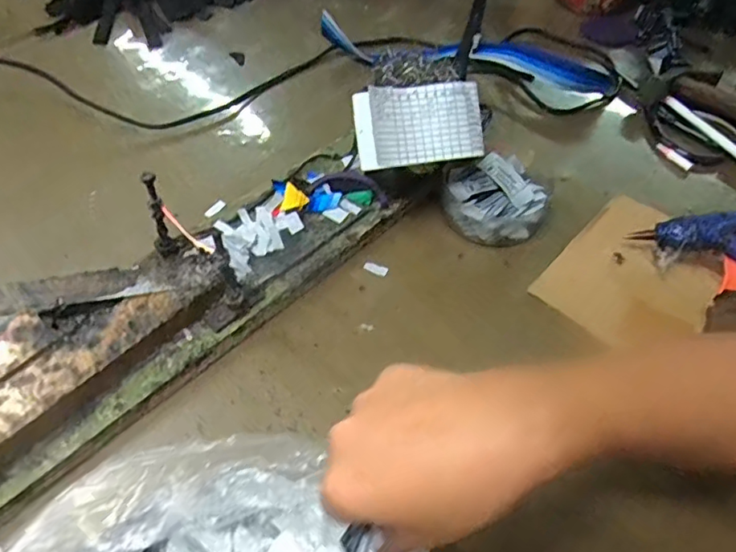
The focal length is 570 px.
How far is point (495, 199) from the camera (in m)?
0.504
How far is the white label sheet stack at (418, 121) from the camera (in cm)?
46.3
